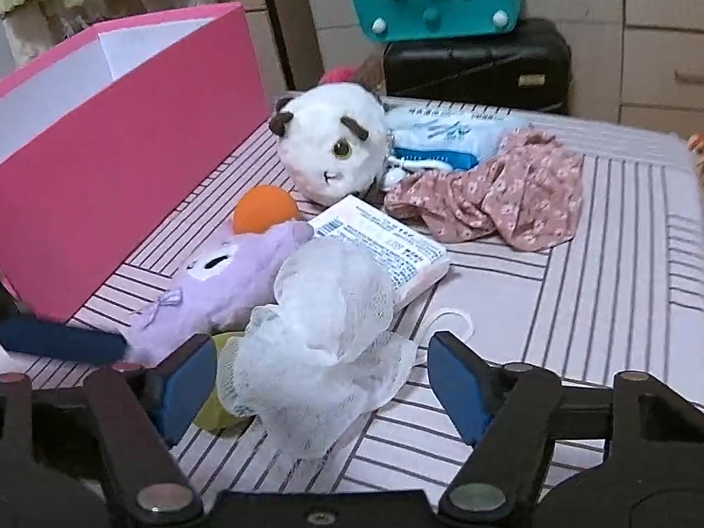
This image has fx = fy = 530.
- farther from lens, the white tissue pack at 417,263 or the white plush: the white plush
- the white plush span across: 3 inches
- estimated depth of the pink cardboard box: 11 inches
